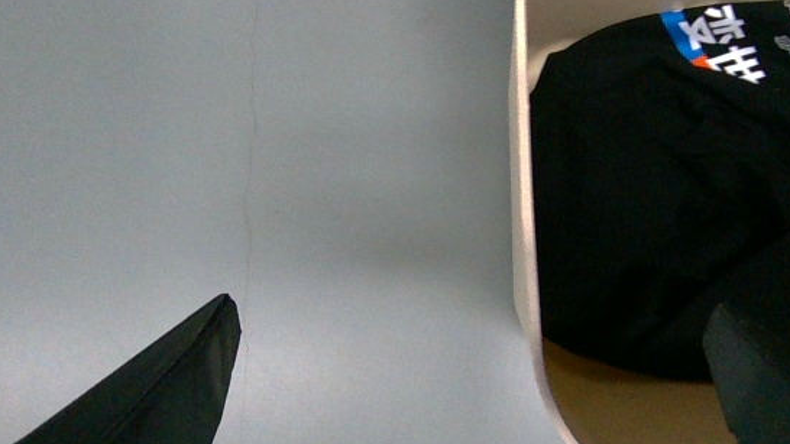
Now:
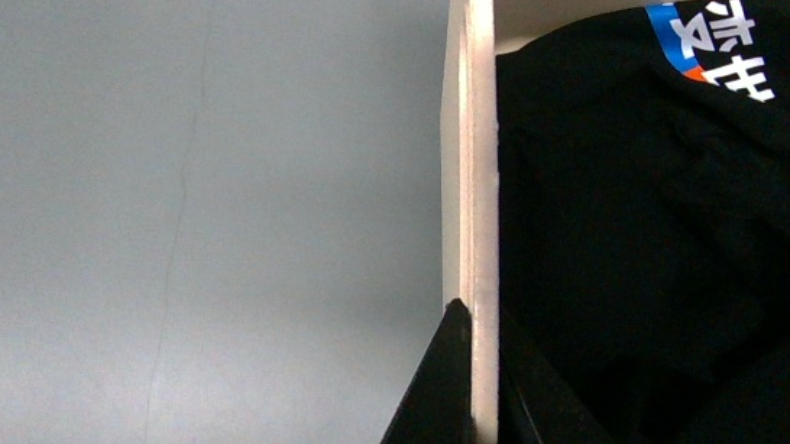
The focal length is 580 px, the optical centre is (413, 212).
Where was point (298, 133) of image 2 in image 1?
[379, 167]
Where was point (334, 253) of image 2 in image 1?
[430, 296]
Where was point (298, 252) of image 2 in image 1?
[392, 296]
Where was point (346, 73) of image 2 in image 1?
[423, 97]
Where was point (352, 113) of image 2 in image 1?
[434, 142]
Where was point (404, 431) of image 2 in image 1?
on the gripper
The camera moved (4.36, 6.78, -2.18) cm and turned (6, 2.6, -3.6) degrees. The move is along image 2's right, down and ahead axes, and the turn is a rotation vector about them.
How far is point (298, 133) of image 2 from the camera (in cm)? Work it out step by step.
In image 1: (379, 167)
Lens distortion: small
With the camera's turn undone = (379, 167) rotated by (-6, -2.6, 3.6) degrees = (354, 225)
Disparity in y = 225 − 133 = 92 px
Pixels from centre = 225 − 212 = 13 px
Depth = (focal length × move down − pixels from centre × move ahead) ÷ disparity = (580 × 6.78 − 13 × (-2.18)) ÷ 92 = (3932.4 − (-28.34)) ÷ 92 = 3960.74 ÷ 92 = 43.1 cm
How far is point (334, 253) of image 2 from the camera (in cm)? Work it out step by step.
In image 1: (430, 296)
Lens distortion: small
With the camera's turn undone = (430, 296) rotated by (-6, -2.6, 3.6) degrees = (396, 359)
Disparity in y = 359 − 253 = 106 px
Pixels from centre = 359 − 212 = 147 px
Depth = (focal length × move down − pixels from centre × move ahead) ÷ disparity = (580 × 6.78 − 147 × (-2.18)) ÷ 106 = (3932.4 − (-320.46)) ÷ 106 = 4252.86 ÷ 106 = 40.1 cm
